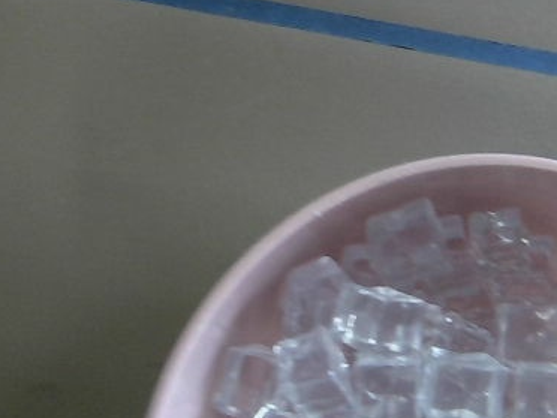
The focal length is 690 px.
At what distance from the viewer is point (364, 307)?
243 millimetres

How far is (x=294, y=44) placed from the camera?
0.977ft

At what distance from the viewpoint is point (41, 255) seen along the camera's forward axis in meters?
0.296

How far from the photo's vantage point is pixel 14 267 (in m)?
0.295

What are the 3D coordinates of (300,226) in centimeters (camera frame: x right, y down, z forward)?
(0.6, 0.5, 20.0)

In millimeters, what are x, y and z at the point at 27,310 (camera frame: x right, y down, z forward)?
(-105, 43, 295)

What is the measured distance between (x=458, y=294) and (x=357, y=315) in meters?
0.041

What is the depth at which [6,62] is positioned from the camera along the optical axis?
29.5 centimetres

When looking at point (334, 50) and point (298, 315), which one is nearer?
point (298, 315)

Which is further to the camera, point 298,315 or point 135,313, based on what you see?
point 135,313

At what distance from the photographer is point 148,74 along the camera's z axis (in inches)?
11.67

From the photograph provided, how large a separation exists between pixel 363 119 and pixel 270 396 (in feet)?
0.409

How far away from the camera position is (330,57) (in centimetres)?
29.8

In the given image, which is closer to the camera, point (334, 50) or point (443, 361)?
point (443, 361)

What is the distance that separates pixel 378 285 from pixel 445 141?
83 millimetres

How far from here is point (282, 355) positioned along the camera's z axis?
0.796 feet

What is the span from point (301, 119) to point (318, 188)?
0.100 feet

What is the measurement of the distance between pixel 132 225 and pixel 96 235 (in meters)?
0.016

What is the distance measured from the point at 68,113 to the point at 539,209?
0.634 ft

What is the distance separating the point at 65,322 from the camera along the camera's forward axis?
0.970ft

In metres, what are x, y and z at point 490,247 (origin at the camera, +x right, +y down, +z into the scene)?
(0.078, 0.014, 0.252)
